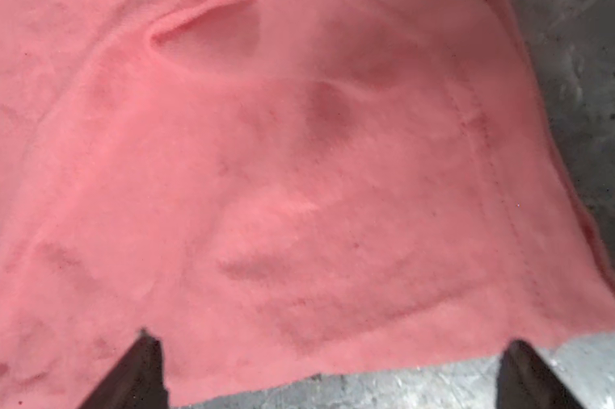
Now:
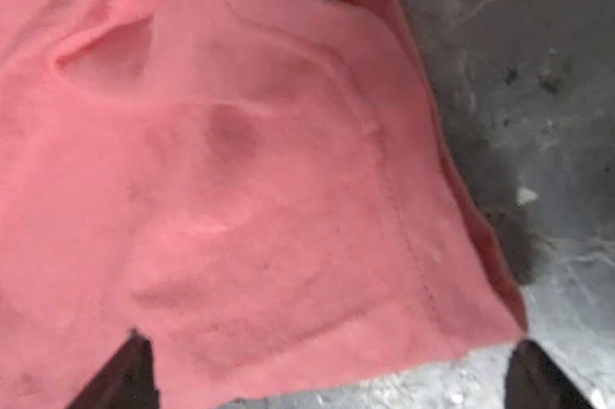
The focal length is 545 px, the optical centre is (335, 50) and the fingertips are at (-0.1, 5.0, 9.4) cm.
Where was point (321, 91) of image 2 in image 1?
[421, 77]
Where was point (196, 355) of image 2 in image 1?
[282, 327]
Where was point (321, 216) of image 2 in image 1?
[415, 199]
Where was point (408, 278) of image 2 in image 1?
[510, 263]
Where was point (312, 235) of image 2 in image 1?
[405, 217]
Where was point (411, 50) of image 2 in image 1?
[517, 41]
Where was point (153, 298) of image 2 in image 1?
[240, 270]
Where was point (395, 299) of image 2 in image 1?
[494, 283]
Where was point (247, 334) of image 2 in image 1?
[335, 310]
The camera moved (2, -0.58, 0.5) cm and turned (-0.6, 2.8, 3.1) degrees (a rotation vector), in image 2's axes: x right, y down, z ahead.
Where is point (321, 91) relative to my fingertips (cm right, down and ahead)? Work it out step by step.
Same point in image 1: (421, 77)
Lens distortion: small
Corrected for the turn = (421, 77) rotated by (0.6, -2.8, -3.1) degrees = (395, 67)
Disparity in x = 395 - 321 = 74 px
Pixels from centre = 395 - 335 = 60 px
Depth = (focal length * move right - pixels from centre * move ahead) / disparity = (545 * 2 - 60 * 0.5) / 74 = (1090 - 30) / 74 = 1060 / 74 = 14.3 cm
Right of the camera = (x - centre x) * depth / focal length = (321 - 335) * 14.3 / 545 = -0.4 cm
Down from the camera = (y - centre y) * depth / focal length = (91 - 50) * 14.3 / 545 = 1.1 cm
Offset = (right, down, depth) - fingertips = (-0.4, 1.1, 14.3) - (-0.1, 5.0, 9.4) = (-0.3, -3.9, 4.9) cm
Would closing now pinch that exact spot? no
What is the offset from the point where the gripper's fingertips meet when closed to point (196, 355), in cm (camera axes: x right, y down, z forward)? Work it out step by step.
Same point in image 1: (282, 327)
Lens distortion: small
Corrected for the turn = (282, 327) rotated by (0.6, -2.8, -3.1) degrees = (270, 324)
Disparity in x = 270 - 196 = 74 px
Pixels from centre = 270 - 335 = -65 px
Depth = (focal length * move right - pixels from centre * move ahead) / disparity = (545 * 2 - (-65) * 0.5) / 74 = (1090 - (-32.5)) / 74 = 1122.5 / 74 = 15.2 cm
Right of the camera: about -3.8 cm
Down from the camera: about 8.0 cm
Offset = (right, down, depth) - fingertips = (-3.8, 8.0, 15.2) - (-0.1, 5.0, 9.4) = (-3.7, 3.0, 5.8) cm
Would closing now pinch that exact spot? no
